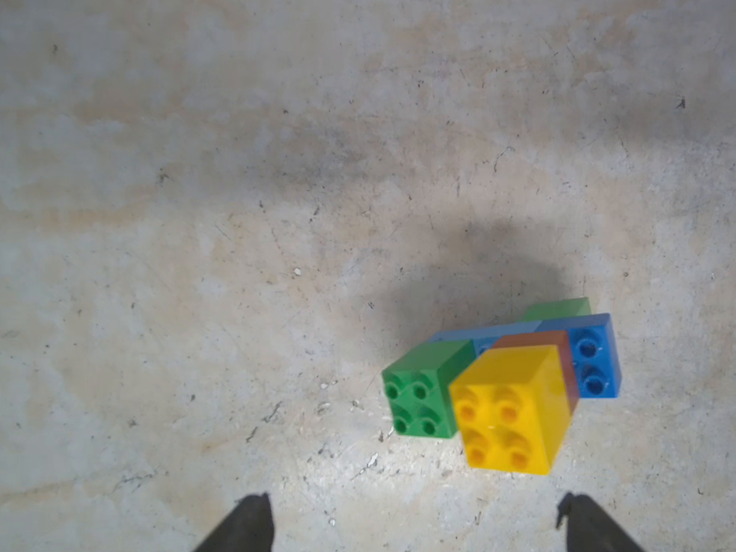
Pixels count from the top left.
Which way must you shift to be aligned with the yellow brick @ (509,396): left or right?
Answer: Right
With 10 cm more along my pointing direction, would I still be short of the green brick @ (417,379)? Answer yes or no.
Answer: No
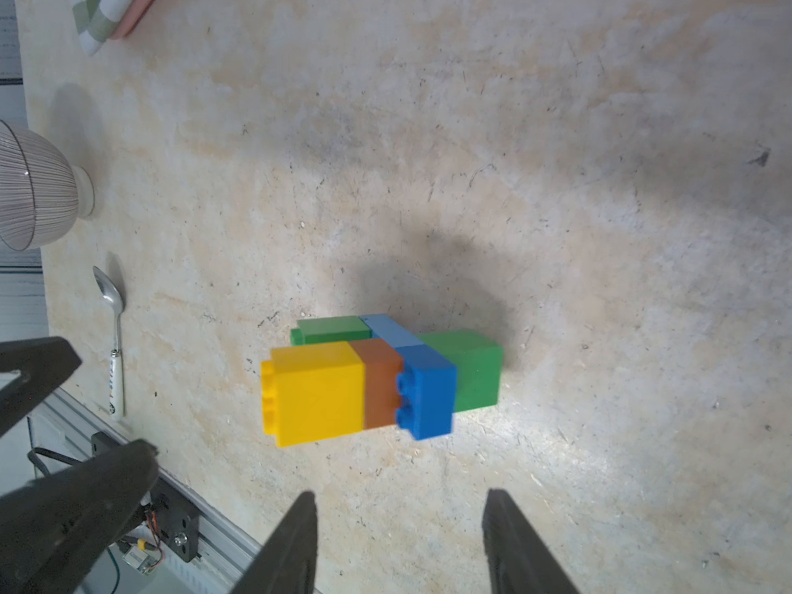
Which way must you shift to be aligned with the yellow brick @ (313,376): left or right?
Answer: Left
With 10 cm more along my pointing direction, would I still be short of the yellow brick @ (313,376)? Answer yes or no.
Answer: No
